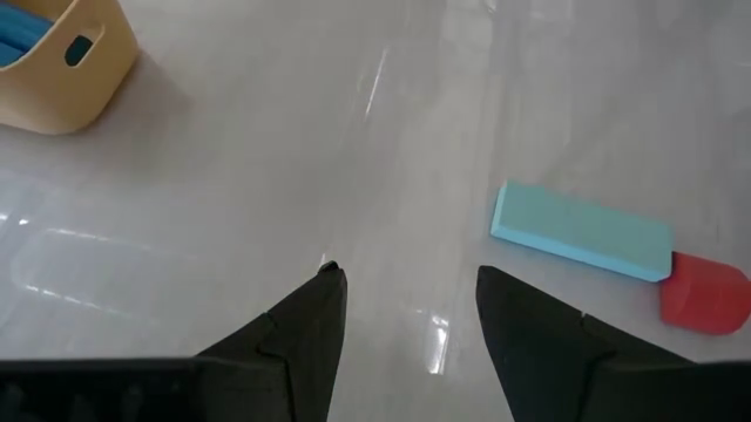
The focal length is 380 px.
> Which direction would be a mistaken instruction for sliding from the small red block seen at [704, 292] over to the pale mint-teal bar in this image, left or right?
right
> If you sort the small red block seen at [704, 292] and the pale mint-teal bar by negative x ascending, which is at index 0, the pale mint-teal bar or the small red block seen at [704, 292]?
the small red block
